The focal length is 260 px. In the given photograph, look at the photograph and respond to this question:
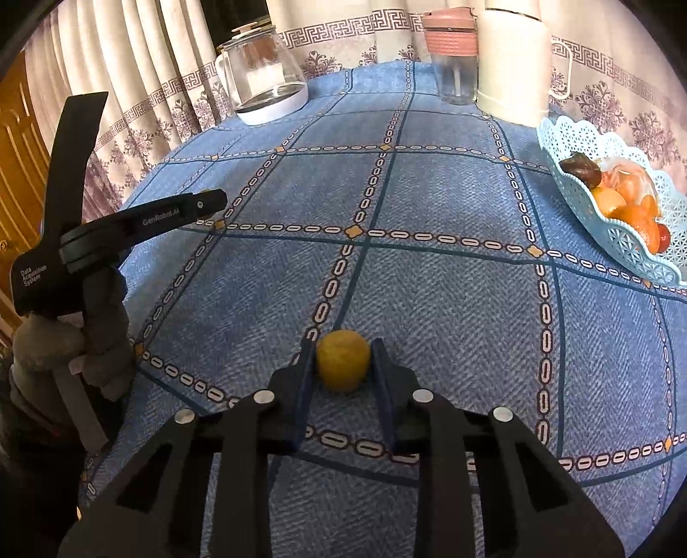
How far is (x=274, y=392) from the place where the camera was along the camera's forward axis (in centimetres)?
8.1

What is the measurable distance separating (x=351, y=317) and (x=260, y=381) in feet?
0.188

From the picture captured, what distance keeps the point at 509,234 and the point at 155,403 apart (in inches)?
9.99

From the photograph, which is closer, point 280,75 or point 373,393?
point 373,393

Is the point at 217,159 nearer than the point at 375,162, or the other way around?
the point at 375,162

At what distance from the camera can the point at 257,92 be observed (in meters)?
0.456

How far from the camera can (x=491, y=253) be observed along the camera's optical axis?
14.5cm

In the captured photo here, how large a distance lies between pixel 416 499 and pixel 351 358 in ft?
0.220

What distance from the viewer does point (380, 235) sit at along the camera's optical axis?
171 mm

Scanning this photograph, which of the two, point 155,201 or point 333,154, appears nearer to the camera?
point 155,201

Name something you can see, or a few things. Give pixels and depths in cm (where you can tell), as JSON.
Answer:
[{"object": "light blue lattice fruit basket", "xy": [618, 241]}, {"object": "yellow round fruit", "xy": [344, 359], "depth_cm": 10.2}]

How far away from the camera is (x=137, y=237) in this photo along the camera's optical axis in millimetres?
101

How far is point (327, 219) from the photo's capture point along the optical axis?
191 millimetres

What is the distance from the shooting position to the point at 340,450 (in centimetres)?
9.5

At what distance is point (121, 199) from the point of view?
0.954 meters

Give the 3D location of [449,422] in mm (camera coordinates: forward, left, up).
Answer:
(62, -31, -40)

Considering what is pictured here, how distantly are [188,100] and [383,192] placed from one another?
719 mm

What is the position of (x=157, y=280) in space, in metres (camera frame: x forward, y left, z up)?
(0.189, 0.158, 0.000)
